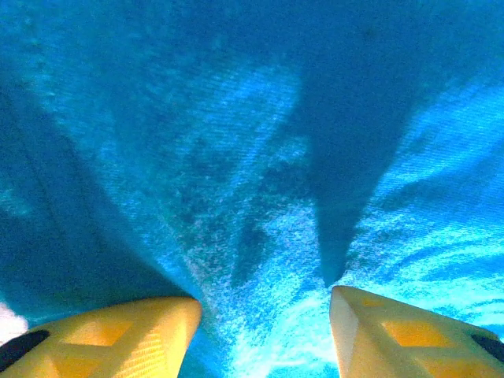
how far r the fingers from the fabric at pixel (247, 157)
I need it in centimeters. 5.1
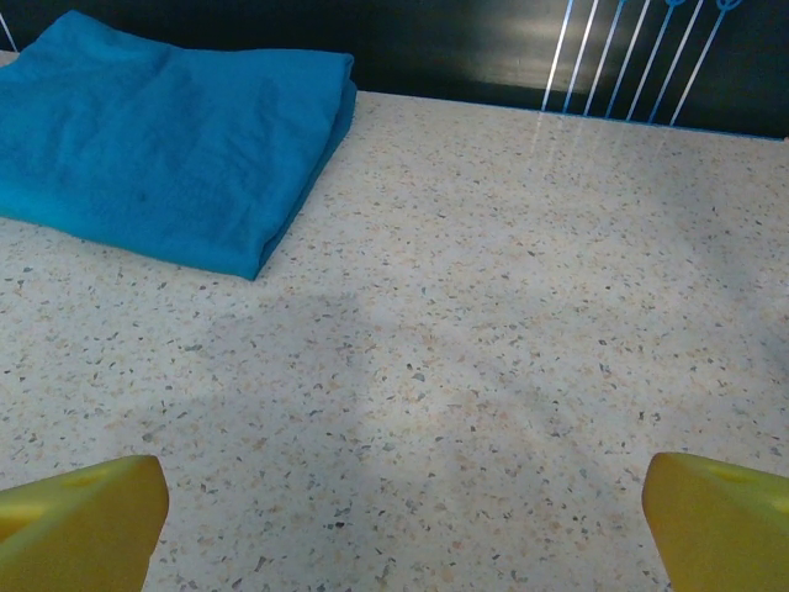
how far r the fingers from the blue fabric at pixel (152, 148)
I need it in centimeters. 26.3
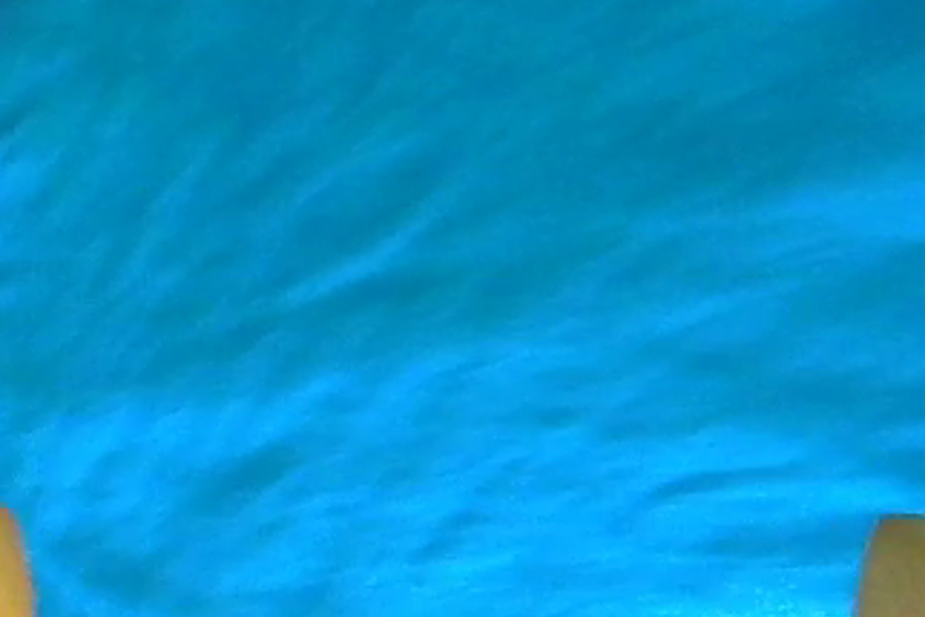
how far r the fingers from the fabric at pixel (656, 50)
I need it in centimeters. 7.3
